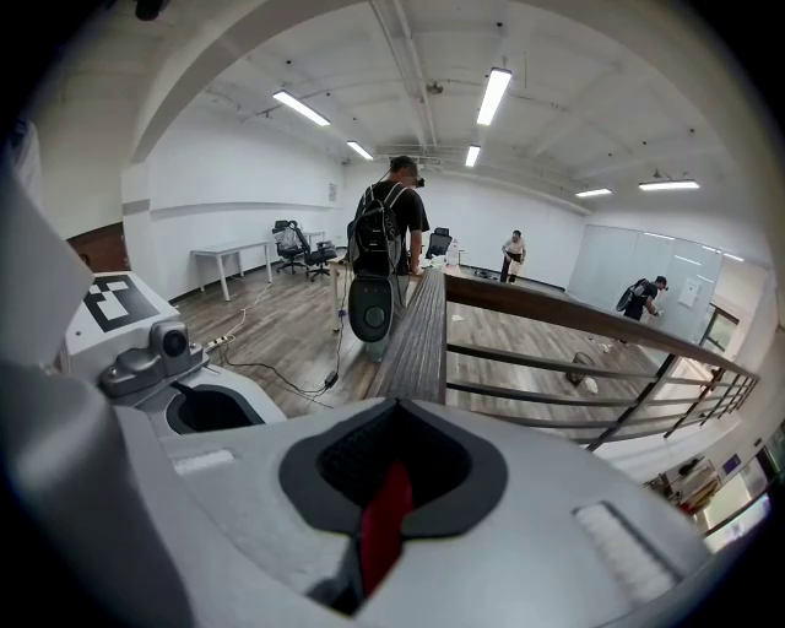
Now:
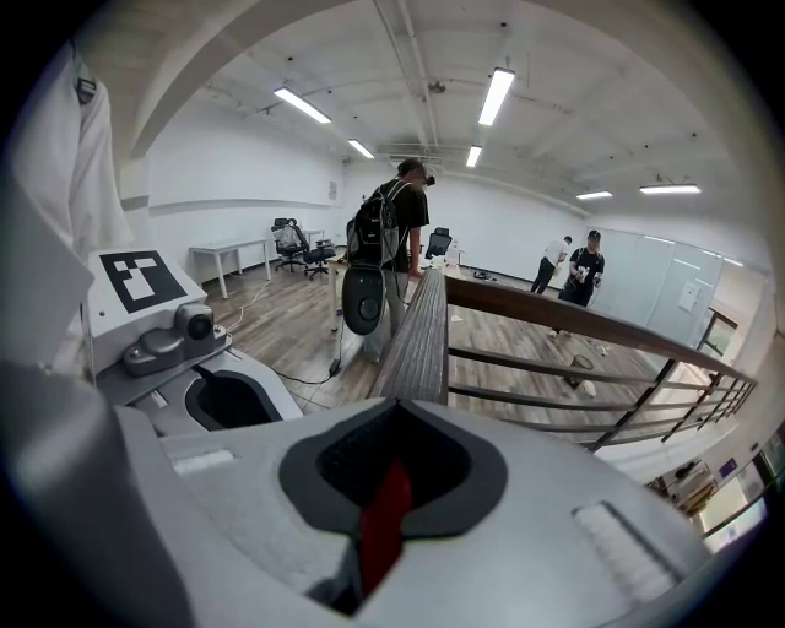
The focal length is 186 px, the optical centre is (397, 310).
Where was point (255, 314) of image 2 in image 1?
[257, 316]
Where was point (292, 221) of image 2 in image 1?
[293, 223]
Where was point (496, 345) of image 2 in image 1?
[497, 343]
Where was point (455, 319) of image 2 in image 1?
[456, 318]
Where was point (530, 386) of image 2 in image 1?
[531, 383]
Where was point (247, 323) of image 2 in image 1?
[249, 324]
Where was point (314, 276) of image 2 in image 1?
[315, 278]
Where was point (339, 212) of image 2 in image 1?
[339, 214]
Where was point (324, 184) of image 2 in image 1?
[324, 186]
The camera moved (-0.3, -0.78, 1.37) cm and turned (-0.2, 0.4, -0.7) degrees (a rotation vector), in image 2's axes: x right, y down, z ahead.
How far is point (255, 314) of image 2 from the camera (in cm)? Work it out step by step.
Match in image 1: (257, 316)
Lens distortion: too large to triangulate
Depth ≈ 183.7 cm
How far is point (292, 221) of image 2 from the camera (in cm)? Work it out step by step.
Match in image 1: (293, 223)
Lens distortion: too large to triangulate
Depth ≈ 279.1 cm
